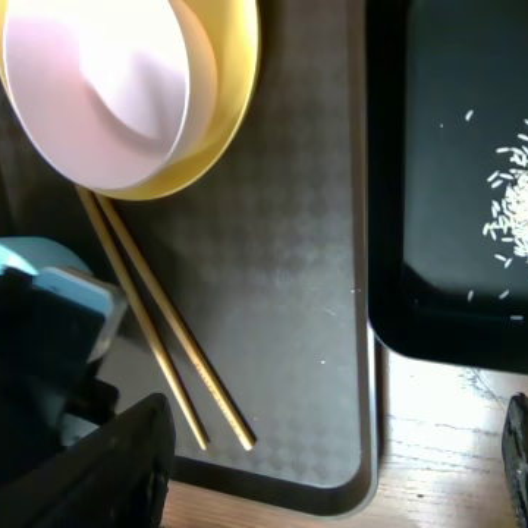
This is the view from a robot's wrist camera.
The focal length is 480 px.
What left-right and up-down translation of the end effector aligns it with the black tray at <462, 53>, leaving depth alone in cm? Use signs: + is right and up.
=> (+6.1, +6.8)
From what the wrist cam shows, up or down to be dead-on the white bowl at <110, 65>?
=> up
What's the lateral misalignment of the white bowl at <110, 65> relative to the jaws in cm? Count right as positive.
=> -13.7
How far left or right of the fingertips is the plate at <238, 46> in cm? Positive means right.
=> -5.1
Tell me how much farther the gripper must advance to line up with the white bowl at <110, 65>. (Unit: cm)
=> 23.8
